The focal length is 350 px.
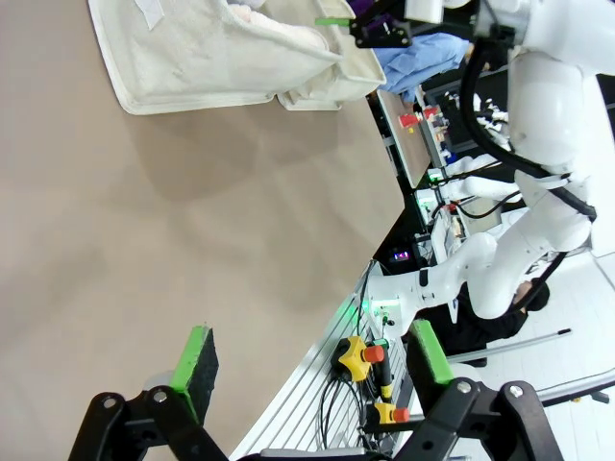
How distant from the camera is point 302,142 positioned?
1.837ft

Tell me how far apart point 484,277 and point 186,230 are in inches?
28.75

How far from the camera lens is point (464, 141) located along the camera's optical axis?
4.133m

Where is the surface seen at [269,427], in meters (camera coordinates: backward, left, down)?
(-0.523, 0.063, 0.323)

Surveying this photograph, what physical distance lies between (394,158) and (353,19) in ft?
5.455

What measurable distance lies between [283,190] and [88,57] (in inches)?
11.91

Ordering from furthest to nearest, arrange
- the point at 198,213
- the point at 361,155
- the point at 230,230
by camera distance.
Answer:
the point at 361,155
the point at 230,230
the point at 198,213

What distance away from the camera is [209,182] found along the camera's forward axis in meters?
0.352

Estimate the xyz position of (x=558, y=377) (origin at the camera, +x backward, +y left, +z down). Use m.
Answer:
(-2.244, -2.147, 1.214)

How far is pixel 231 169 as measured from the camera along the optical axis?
1.270 ft

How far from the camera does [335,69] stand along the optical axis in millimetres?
479

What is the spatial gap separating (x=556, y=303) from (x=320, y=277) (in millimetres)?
3662

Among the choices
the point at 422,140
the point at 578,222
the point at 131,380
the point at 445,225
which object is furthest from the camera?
the point at 422,140

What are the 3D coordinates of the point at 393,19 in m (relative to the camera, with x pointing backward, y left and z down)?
(-0.297, -0.087, -0.218)

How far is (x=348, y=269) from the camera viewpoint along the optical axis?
583 mm

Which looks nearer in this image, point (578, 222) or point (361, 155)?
point (578, 222)

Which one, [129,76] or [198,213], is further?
[198,213]

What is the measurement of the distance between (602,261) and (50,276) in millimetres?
4676

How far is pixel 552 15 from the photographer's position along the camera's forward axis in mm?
219

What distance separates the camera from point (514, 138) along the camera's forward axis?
1.077 ft

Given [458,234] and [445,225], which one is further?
[458,234]

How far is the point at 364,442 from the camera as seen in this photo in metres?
0.747

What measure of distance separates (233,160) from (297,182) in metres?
0.138
